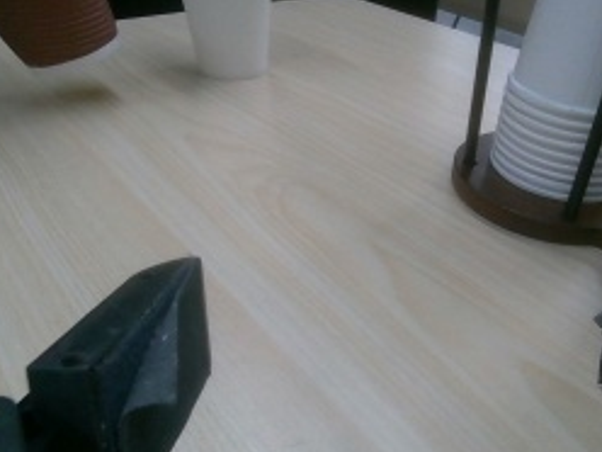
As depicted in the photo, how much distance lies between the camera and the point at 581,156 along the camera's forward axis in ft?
0.737

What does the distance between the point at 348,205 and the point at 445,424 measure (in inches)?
5.27

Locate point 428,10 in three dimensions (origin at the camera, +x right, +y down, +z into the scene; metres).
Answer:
(0.339, -0.568, 1.385)

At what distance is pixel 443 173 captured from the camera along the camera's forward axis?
300mm

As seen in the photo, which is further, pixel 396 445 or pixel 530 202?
pixel 530 202

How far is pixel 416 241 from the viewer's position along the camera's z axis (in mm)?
246

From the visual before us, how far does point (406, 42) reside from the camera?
1.690 feet

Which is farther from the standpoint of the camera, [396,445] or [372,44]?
[372,44]

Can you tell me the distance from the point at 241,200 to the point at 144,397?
0.684 feet

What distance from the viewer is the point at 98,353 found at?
67 mm

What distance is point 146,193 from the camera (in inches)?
11.12

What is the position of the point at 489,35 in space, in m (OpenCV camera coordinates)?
(0.088, -0.090, 0.242)

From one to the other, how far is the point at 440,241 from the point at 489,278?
0.104ft

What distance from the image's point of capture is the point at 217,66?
0.418 m

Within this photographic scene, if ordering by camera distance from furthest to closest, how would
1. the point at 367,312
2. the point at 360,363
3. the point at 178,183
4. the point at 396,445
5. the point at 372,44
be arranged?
1. the point at 372,44
2. the point at 178,183
3. the point at 367,312
4. the point at 360,363
5. the point at 396,445

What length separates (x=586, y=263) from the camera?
0.229 m

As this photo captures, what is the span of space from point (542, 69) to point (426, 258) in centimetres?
10.3

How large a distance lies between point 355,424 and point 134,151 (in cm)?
21.9

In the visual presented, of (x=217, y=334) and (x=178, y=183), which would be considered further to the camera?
(x=178, y=183)

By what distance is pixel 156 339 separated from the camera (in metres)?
0.079

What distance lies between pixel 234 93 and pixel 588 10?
0.819 ft

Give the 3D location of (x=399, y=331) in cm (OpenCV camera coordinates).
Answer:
(3.8, 4.0, 19.8)

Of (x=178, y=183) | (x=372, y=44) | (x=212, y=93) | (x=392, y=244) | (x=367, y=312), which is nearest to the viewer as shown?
(x=367, y=312)
